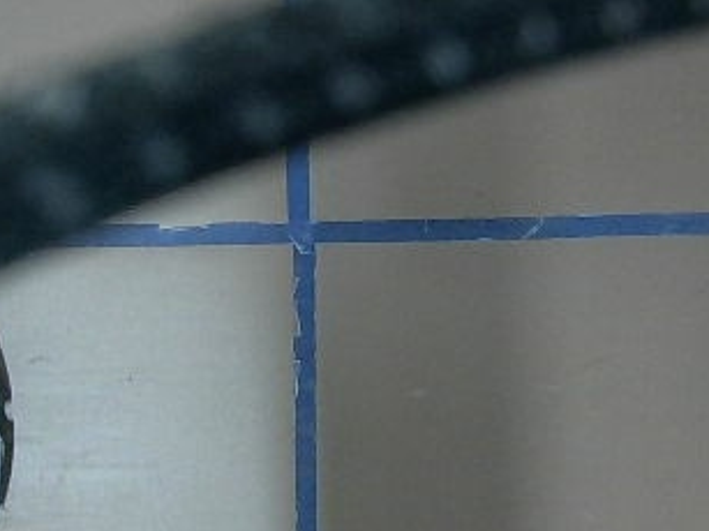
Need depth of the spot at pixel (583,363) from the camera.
49.4 cm
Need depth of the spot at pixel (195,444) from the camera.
48.1 cm
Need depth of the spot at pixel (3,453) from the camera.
46.5 cm
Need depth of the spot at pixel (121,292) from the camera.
47.1 cm
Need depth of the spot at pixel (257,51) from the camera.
20.2 cm
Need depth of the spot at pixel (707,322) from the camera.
49.7 cm
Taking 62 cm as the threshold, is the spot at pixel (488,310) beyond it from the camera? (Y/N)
N
